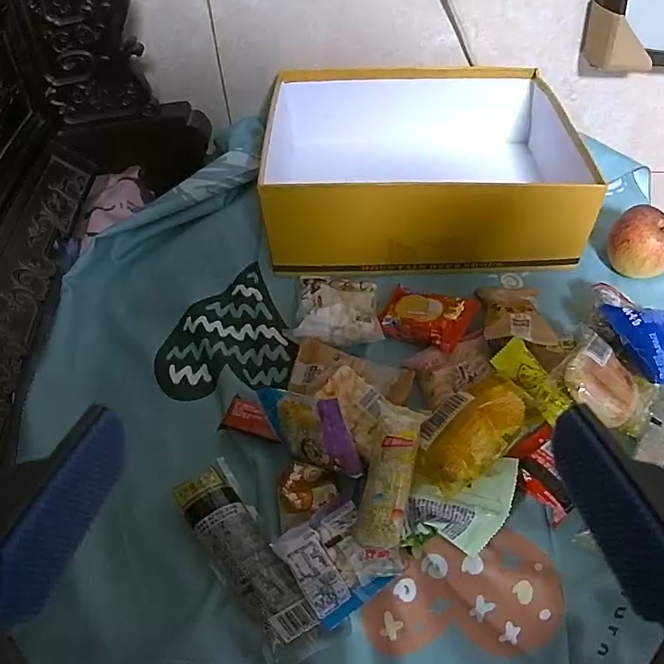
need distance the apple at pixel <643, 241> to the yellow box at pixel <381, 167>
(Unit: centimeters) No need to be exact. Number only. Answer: 33
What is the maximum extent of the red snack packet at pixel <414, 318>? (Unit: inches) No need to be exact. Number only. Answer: 3
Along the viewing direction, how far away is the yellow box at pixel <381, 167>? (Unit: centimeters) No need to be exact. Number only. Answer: 65
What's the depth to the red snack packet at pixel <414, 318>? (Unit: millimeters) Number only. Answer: 463
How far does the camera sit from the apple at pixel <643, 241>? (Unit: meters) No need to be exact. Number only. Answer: 0.46
